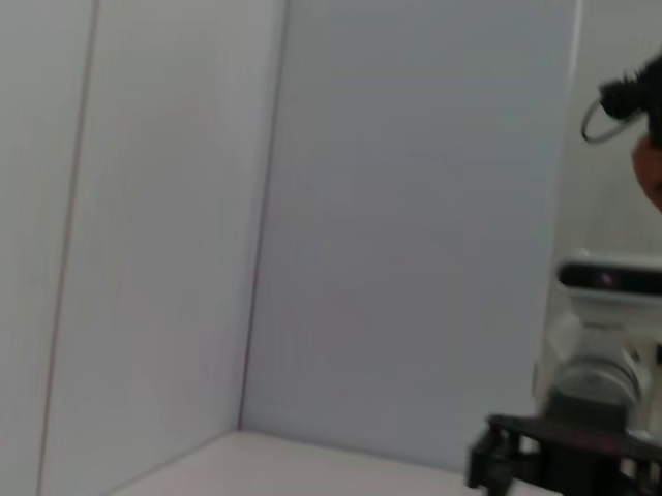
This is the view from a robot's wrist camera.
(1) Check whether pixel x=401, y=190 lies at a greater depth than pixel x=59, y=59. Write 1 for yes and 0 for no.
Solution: 1
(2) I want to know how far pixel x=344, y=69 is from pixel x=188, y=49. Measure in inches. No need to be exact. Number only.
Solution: 10
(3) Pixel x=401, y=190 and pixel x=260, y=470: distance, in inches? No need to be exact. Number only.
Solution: 15
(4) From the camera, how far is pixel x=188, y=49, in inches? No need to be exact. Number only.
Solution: 26
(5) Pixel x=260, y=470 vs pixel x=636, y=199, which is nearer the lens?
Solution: pixel x=260, y=470
